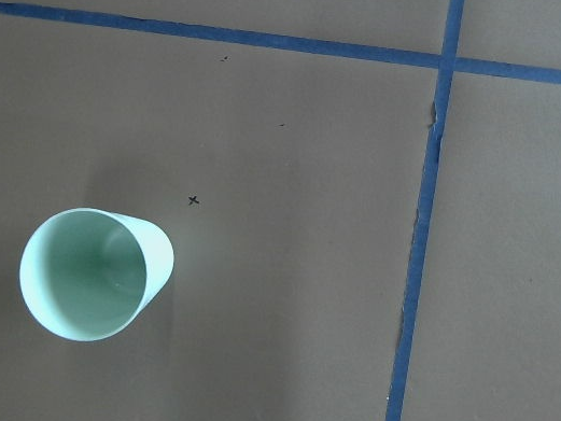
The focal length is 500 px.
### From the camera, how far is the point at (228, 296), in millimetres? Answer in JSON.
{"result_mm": 365}

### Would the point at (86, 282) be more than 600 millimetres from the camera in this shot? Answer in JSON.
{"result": false}

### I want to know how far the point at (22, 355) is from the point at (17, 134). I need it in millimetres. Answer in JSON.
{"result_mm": 167}

